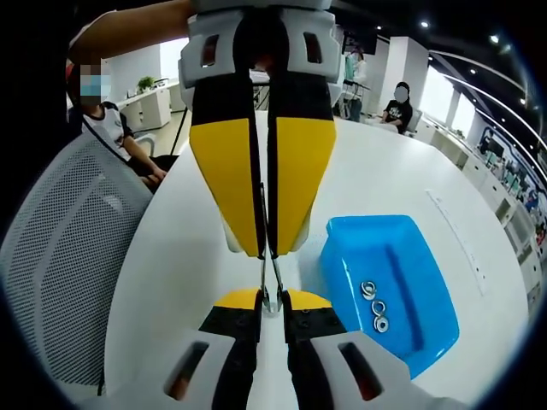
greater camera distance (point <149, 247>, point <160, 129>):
point <160, 129>
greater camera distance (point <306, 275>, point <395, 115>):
point <395, 115>
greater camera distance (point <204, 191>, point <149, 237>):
point <204, 191>
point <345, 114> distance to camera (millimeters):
2060
